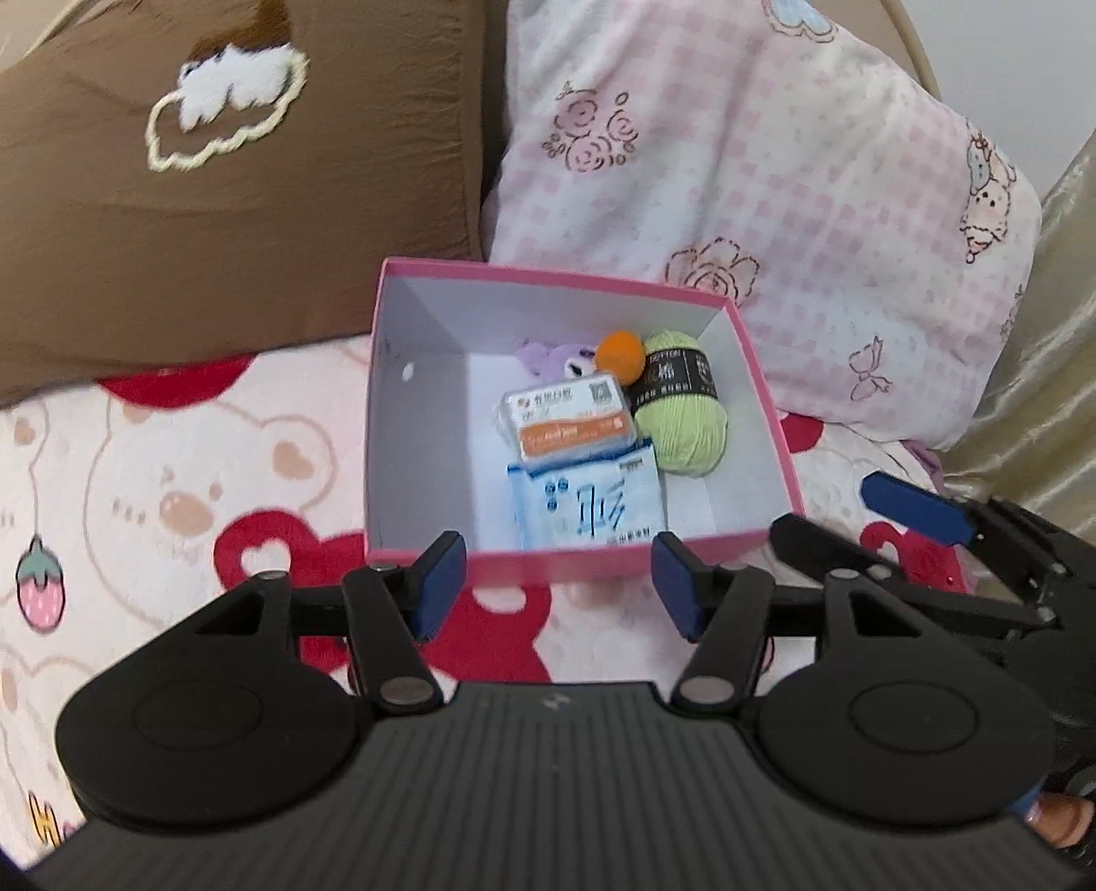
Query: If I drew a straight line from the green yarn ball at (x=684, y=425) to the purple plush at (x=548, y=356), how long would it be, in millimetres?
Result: 126 millimetres.
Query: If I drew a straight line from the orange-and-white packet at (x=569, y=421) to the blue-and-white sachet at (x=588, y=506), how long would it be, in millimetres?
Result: 63 millimetres.
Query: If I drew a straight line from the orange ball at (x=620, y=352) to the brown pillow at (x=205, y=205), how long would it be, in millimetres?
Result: 344 millimetres.
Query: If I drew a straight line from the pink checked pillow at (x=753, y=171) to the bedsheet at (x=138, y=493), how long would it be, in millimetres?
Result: 558 millimetres.
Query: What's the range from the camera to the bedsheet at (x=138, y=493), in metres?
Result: 0.300 metres.
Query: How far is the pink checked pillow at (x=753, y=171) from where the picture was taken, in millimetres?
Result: 362 millimetres.
